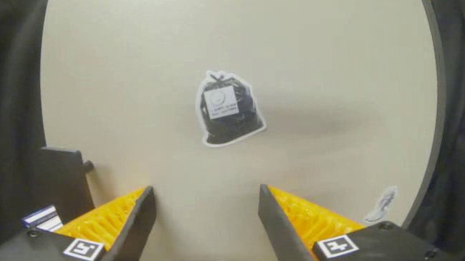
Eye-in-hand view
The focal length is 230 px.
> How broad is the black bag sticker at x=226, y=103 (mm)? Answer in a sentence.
The black bag sticker at x=226, y=103 measures 37 millimetres across.
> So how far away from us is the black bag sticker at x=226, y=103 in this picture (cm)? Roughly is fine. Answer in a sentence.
From the lens, the black bag sticker at x=226, y=103 is about 14 centimetres away.
